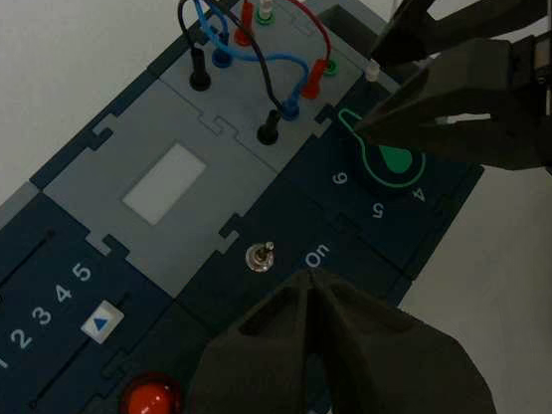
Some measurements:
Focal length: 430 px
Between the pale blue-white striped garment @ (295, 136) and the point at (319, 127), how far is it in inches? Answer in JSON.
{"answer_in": null}
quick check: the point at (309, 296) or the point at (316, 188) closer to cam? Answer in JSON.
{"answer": "point at (309, 296)"}
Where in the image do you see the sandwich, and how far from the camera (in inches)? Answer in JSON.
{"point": null, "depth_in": null}
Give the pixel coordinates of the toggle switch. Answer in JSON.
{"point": [261, 258]}
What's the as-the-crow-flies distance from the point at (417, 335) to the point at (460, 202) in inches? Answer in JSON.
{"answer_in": 9.0}
